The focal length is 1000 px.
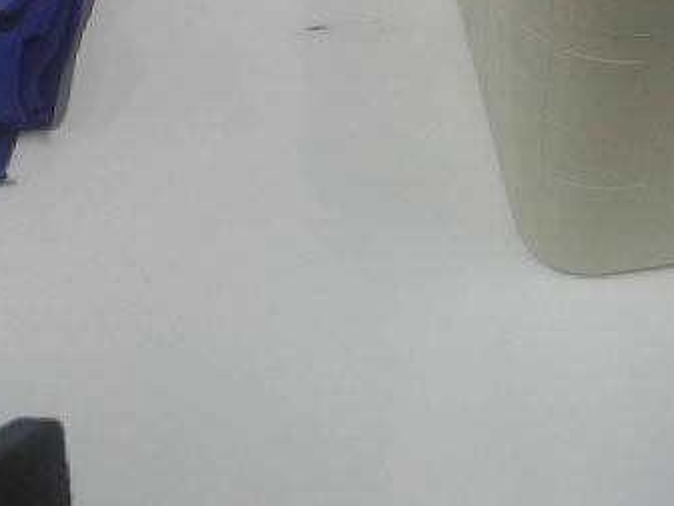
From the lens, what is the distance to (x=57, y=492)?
112 mm

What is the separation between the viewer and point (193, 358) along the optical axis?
42.2 cm

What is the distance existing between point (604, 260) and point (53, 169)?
26.1 cm

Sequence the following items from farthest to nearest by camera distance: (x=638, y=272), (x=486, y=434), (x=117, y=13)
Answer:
(x=117, y=13), (x=638, y=272), (x=486, y=434)

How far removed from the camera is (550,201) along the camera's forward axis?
397 millimetres

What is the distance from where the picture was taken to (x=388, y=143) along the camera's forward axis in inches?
19.17

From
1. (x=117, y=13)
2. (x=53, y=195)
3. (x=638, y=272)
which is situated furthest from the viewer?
(x=117, y=13)

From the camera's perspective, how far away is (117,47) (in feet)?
1.785

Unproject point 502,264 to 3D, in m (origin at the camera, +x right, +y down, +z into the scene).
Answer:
(0.073, 0.005, 0.438)

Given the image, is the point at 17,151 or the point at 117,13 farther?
the point at 117,13

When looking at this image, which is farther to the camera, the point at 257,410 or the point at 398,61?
the point at 398,61

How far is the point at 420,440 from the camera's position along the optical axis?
1.279 ft

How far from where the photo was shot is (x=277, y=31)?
54.3 centimetres

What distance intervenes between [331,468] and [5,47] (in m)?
0.267

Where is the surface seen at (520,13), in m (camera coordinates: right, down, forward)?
(0.062, -0.082, 0.337)

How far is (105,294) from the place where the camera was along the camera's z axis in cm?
44.6

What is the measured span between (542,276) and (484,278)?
0.026m

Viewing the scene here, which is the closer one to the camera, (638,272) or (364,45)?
(638,272)

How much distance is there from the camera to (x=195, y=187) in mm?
479

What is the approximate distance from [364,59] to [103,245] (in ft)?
0.539

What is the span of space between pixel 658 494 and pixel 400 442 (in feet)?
0.327

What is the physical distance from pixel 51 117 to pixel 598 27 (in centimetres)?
29.3

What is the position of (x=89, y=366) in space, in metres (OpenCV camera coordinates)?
(-0.099, 0.046, 0.425)
